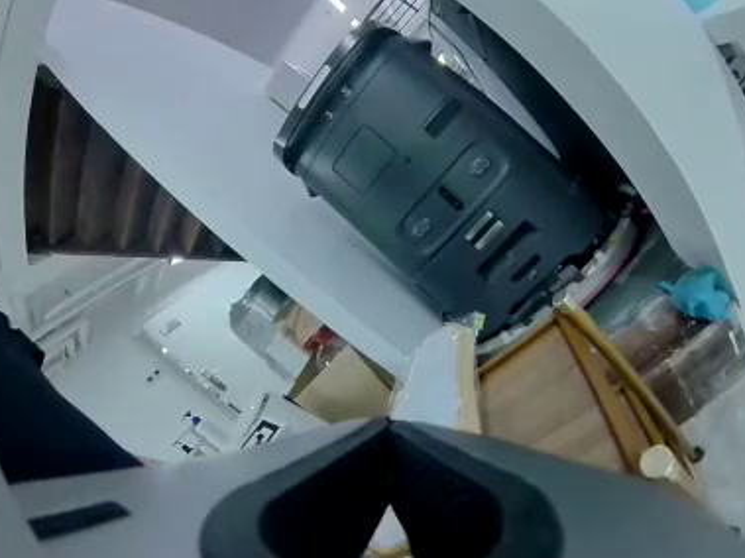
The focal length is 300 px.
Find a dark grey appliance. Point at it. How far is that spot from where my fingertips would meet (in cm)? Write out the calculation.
Where the fingertips would meet: at (382, 419), depth ≈ 10.7 cm
Dark grey appliance: at (421, 164), depth ≈ 75.3 cm
Forward = object depth − fingertip depth = 75.3 − 10.7 = 64.6 cm
Right of the fingertips ≈ 6.1 cm
Down from the fingertips ≈ -35.9 cm
Straight-line distance = √(forward² + right² + down²) = √(64.6² + 6.1² + (-35.9)²) = 74.2 cm
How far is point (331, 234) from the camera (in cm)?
109.7
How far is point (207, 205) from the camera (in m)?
0.765
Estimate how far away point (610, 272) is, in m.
0.757
